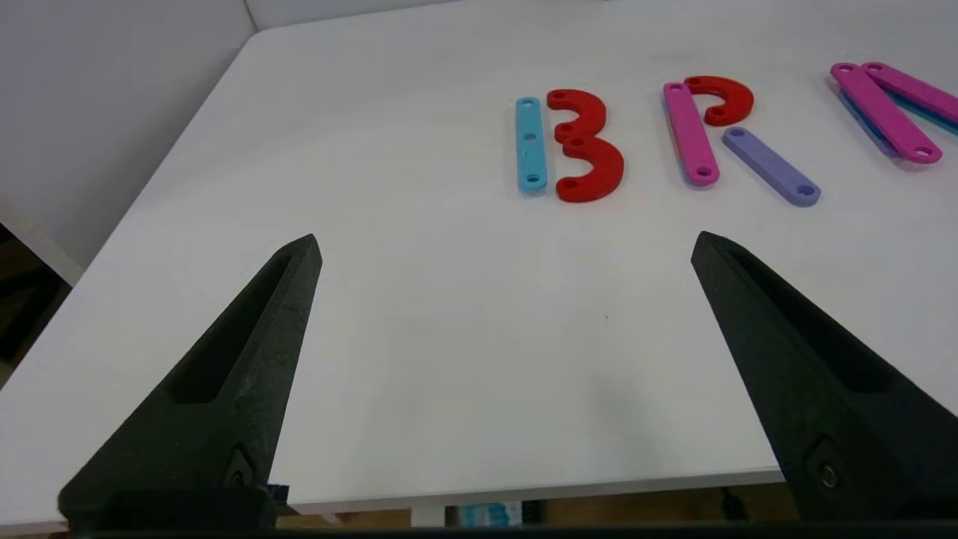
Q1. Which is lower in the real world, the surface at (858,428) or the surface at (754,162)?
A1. surface at (754,162)

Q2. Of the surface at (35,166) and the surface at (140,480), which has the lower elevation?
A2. surface at (35,166)

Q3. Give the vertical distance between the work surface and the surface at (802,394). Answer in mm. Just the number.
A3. 139

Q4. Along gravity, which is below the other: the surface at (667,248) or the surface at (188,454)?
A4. surface at (667,248)

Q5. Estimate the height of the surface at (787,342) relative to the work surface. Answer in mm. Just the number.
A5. 142

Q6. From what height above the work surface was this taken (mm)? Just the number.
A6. 220

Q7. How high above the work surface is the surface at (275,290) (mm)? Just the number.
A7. 151

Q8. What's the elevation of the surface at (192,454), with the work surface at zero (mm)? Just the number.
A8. 160

